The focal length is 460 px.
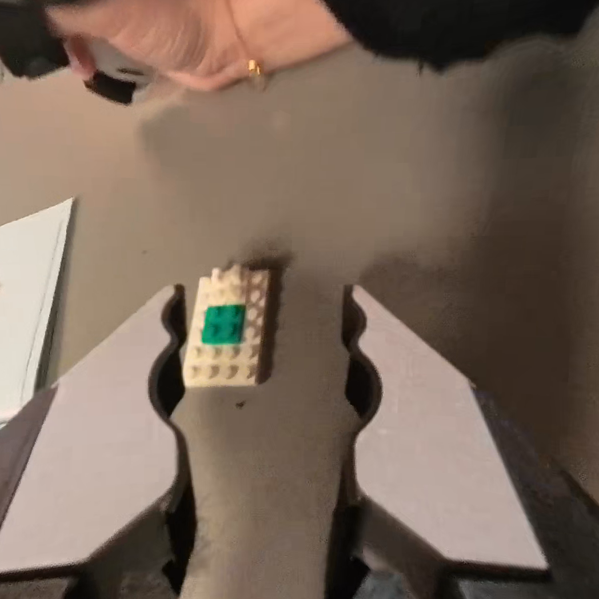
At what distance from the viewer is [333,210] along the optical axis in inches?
7.78

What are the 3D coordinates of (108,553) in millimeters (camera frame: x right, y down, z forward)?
(-26, 35, 59)

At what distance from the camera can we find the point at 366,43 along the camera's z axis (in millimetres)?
227

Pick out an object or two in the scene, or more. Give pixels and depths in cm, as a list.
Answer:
- grey table [523,263]: 16.1 cm
- green square brick [223,322]: 18.2 cm
- white lego plate [234,361]: 17.6 cm

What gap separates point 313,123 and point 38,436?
0.190m

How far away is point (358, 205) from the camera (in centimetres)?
19.5

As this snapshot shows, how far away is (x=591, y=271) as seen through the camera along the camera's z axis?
153 mm

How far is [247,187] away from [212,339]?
0.080 meters

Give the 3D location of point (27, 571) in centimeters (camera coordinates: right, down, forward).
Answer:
(-3.6, 3.6, 5.6)

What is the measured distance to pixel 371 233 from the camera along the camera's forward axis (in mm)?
186

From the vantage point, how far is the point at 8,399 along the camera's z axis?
20.2cm

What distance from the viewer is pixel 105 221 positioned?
0.798 ft

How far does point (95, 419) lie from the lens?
0.081 meters
